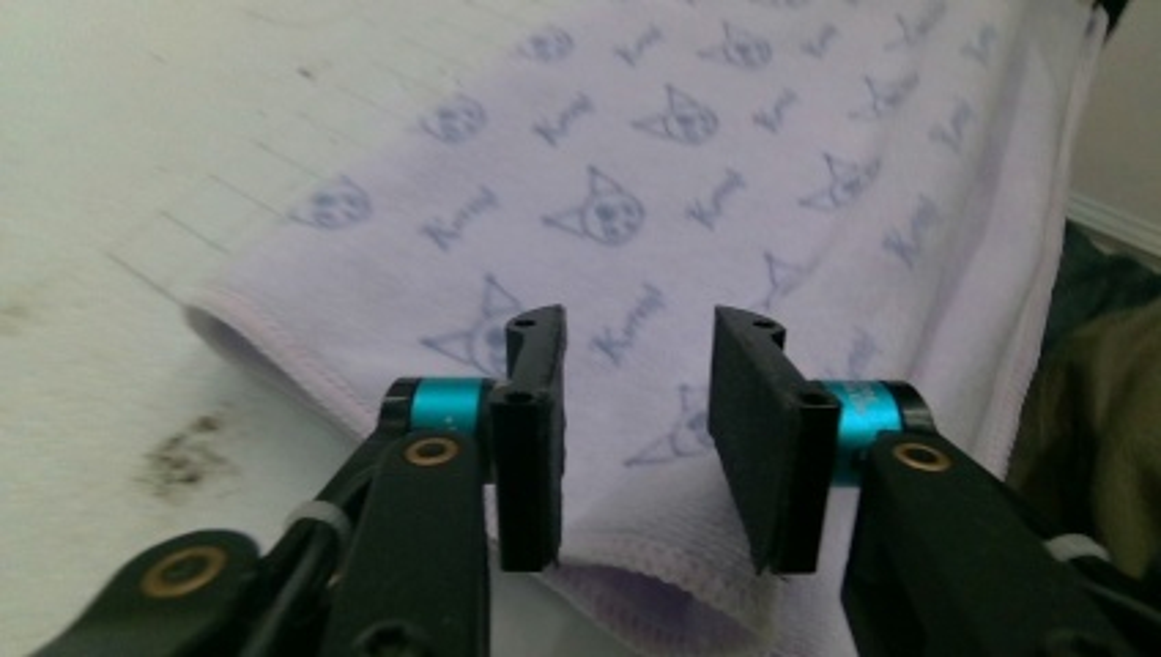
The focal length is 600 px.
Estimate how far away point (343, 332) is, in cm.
13.6
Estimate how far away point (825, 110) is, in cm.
23.3
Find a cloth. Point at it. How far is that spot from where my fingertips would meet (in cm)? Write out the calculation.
Where the fingertips would meet: pixel (631, 368), depth ≈ 11.4 cm
Cloth: pixel (787, 157), depth ≈ 21.5 cm
Ahead = object depth - fingertip depth = 21.5 - 11.4 = 10.1 cm
Right of the fingertips ≈ 6.5 cm
Down from the fingertips ≈ -7.0 cm
Total distance = √(ahead² + right² + down²) = √(10.1² + 6.5² + (-7.0)²) = 13.9 cm
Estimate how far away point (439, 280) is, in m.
0.17
